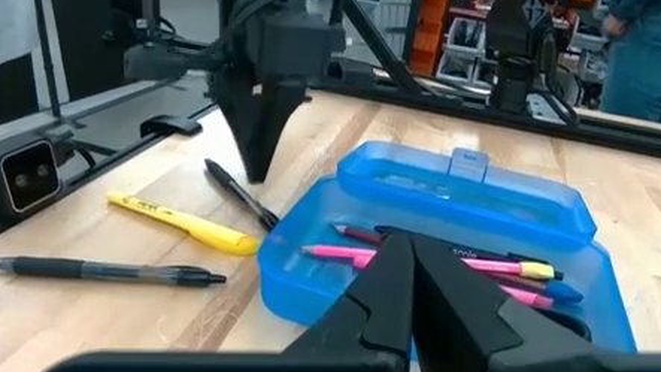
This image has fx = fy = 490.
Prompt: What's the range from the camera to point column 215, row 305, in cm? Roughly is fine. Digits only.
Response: 31

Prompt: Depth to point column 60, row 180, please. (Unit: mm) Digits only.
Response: 391

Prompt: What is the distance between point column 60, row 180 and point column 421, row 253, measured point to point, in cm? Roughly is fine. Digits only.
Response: 38

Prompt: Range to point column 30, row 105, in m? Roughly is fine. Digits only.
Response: 2.46

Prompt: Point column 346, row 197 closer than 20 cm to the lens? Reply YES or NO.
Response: NO

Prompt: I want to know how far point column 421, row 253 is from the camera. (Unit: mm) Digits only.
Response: 92

